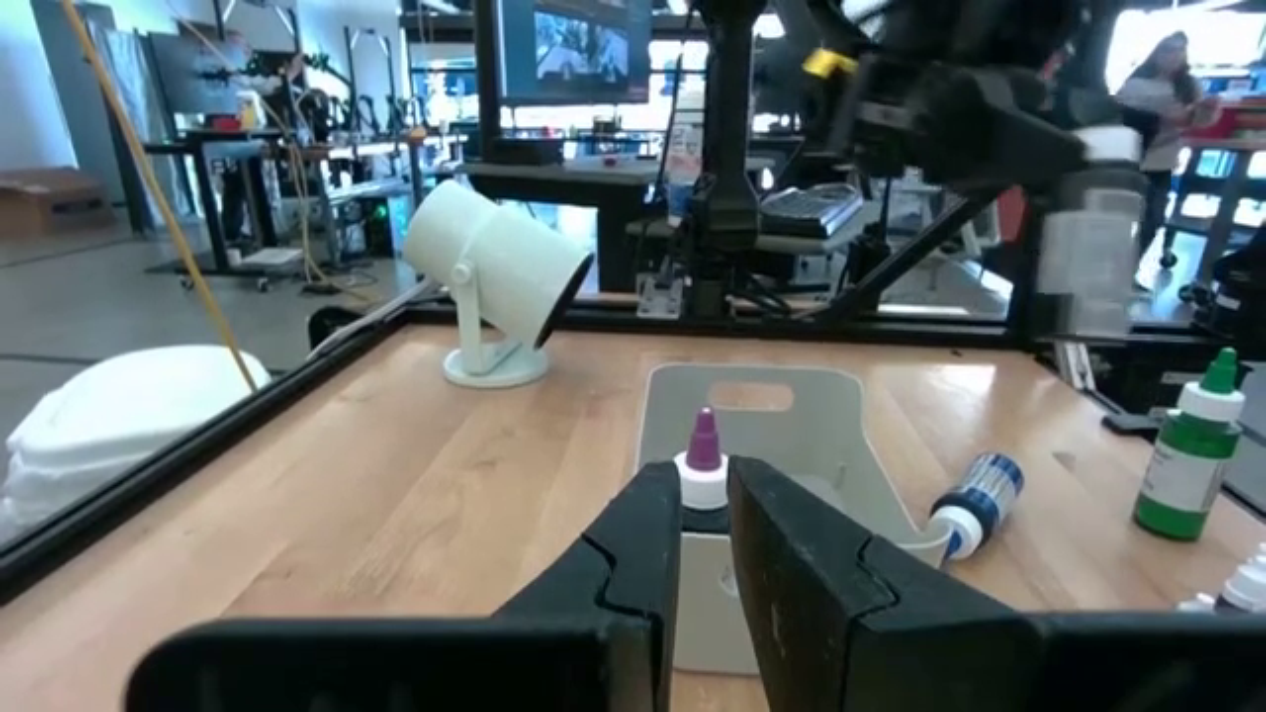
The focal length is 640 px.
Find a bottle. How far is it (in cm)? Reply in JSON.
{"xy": [1197, 438], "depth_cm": 37.6}
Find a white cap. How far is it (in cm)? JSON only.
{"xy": [970, 531], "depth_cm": 36.5}
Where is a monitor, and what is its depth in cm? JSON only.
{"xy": [574, 42], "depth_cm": 134.5}
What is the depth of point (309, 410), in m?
0.563
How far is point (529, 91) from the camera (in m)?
1.248
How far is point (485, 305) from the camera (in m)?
0.581
